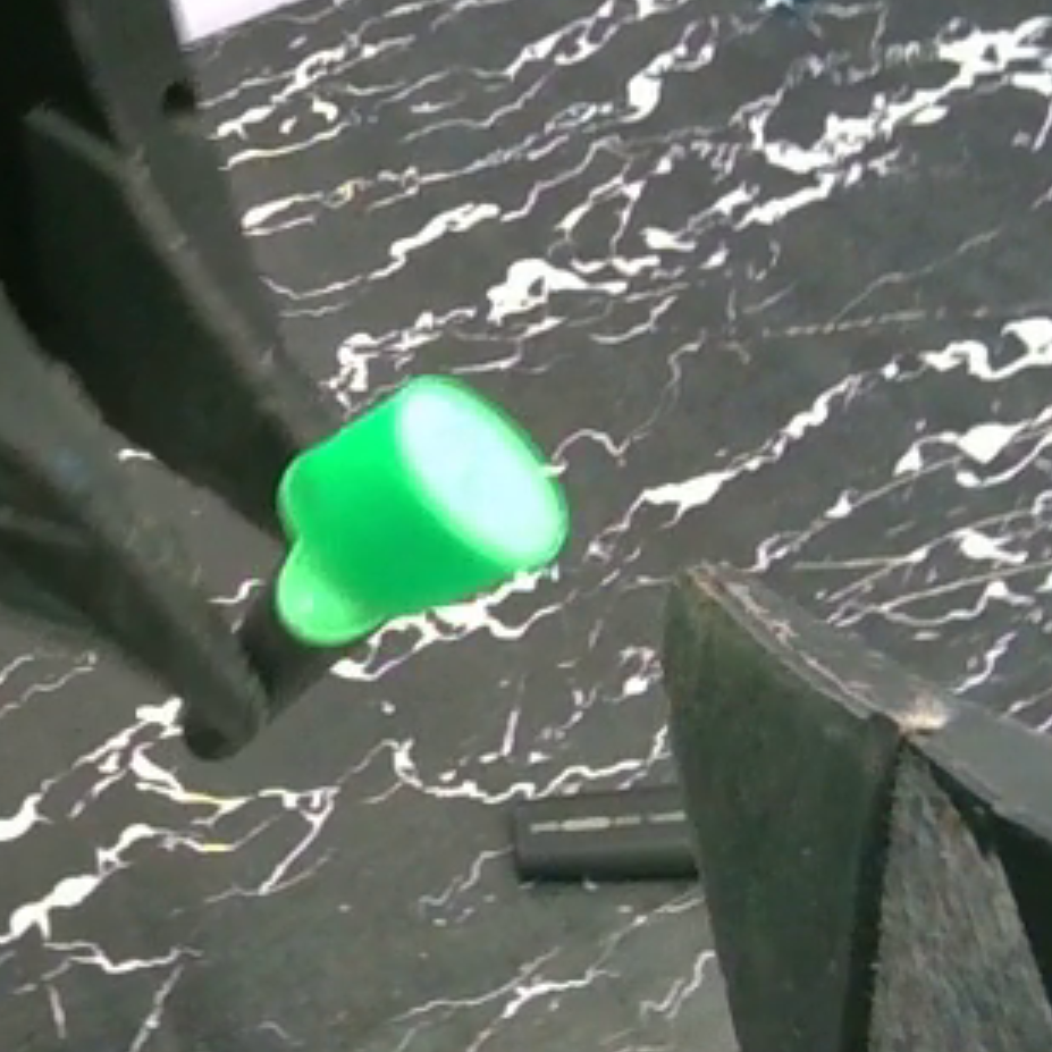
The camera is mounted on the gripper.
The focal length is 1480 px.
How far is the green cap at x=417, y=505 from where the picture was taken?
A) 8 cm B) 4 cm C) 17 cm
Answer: C
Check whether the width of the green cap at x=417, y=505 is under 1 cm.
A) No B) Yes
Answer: A
